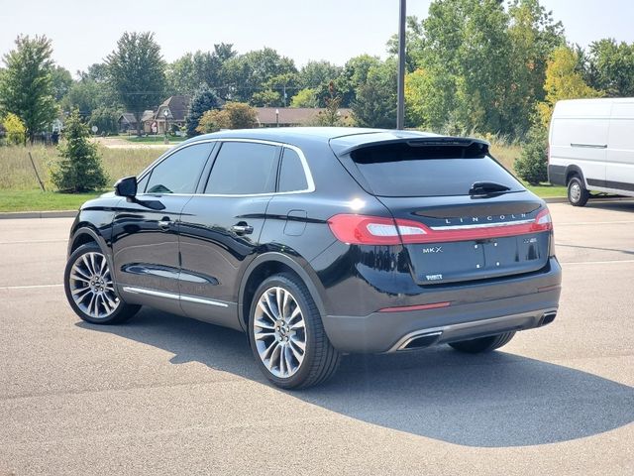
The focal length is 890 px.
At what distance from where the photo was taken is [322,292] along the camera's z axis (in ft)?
17.8

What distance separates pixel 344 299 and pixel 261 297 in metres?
0.79

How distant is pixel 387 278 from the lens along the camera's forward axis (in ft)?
17.2

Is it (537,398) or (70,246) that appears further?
(70,246)

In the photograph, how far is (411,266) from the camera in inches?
208

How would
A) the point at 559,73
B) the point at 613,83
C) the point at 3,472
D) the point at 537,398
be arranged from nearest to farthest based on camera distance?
the point at 3,472
the point at 537,398
the point at 559,73
the point at 613,83

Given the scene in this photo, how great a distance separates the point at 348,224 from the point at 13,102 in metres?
61.9

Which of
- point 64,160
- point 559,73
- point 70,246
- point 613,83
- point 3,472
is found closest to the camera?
point 3,472

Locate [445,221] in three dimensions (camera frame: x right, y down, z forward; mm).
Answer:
(780, -99, 5391)

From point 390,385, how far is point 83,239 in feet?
11.7

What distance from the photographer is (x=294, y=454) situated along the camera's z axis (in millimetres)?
4543

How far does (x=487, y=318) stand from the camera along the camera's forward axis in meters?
5.53

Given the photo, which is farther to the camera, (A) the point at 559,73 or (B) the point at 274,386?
(A) the point at 559,73

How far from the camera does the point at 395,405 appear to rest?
546 cm

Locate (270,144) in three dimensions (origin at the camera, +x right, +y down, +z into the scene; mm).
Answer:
(-329, -668, 6328)

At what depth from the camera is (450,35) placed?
253 feet

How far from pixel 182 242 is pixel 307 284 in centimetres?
156

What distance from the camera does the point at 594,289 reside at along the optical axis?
9.67 m

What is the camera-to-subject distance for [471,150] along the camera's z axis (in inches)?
241

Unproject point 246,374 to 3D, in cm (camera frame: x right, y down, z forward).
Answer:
(-50, 95, 621)

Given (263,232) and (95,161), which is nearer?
(263,232)

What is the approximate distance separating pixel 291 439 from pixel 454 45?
250ft

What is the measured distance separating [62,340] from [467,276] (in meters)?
3.54
